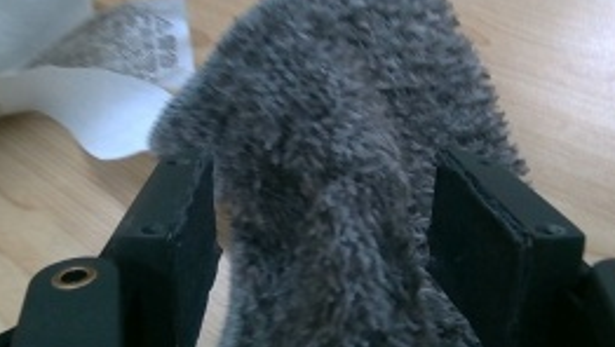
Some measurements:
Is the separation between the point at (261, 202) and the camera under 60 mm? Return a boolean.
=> false
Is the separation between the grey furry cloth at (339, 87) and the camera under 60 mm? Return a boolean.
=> false
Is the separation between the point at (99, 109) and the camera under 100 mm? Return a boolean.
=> false
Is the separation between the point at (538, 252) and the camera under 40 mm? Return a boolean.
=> false
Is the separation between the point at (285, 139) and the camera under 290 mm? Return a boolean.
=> true
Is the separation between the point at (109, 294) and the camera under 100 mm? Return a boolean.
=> true
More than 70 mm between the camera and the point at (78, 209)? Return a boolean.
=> true
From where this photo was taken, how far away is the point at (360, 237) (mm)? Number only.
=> 83
